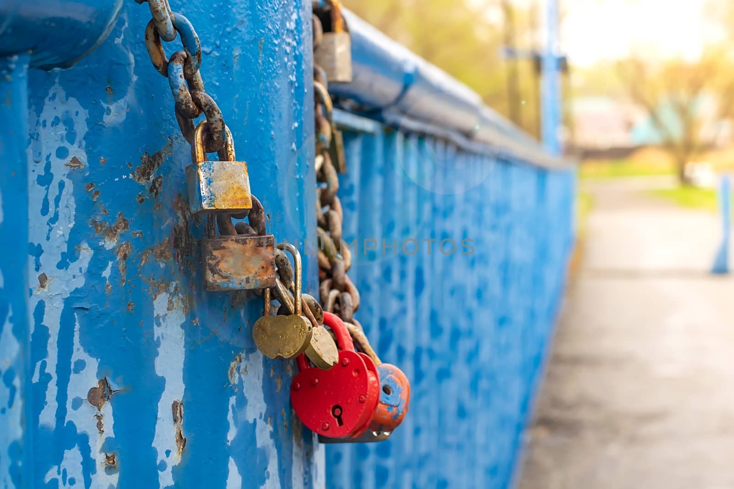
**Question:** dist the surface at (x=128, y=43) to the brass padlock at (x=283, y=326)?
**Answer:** approx. 22.0 cm

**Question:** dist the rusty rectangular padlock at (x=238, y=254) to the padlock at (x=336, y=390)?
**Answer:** approx. 15.4 cm

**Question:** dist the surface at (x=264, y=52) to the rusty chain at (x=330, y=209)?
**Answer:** approx. 19.3 cm

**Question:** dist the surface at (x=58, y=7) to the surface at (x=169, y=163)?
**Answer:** approx. 14.1 cm

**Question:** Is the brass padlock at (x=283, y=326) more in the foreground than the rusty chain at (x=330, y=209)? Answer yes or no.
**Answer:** yes

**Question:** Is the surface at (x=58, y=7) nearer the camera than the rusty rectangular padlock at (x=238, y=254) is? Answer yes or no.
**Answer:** yes

